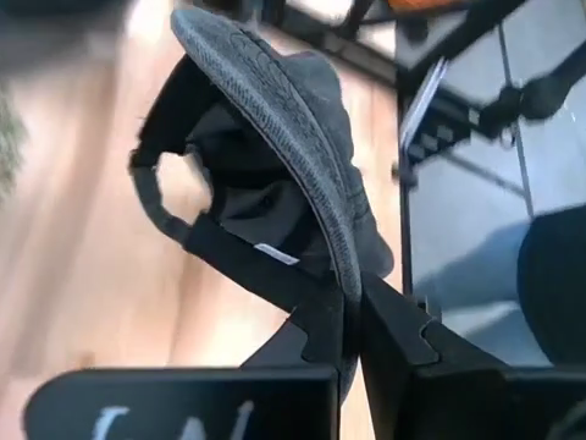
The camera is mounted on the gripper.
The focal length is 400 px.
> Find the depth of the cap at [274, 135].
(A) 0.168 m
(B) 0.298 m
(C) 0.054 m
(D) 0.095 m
D
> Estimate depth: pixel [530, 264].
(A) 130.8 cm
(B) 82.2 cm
B
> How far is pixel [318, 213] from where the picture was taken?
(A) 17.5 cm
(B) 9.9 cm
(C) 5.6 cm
B
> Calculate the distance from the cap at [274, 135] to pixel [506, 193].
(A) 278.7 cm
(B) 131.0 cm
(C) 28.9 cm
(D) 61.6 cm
A
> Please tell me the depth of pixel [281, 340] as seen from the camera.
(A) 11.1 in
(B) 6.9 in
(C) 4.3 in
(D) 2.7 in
D
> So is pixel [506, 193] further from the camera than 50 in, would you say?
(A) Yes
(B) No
A
